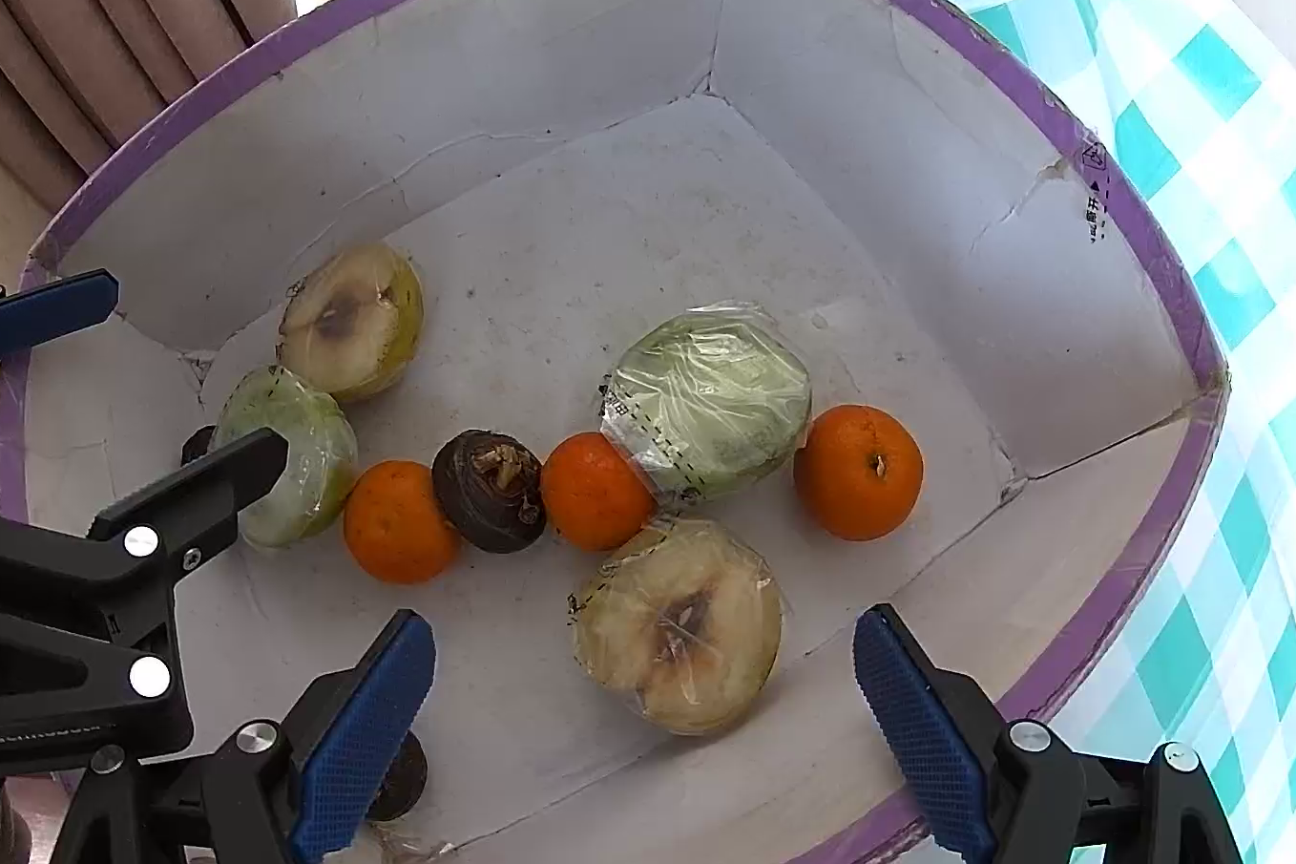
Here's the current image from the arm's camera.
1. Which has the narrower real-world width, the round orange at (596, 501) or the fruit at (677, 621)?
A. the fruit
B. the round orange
B
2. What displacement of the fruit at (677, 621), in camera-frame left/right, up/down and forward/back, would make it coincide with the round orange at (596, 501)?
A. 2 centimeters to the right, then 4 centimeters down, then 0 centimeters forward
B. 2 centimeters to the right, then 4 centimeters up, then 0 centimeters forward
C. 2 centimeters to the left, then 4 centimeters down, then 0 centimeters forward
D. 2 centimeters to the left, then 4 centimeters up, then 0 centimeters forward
D
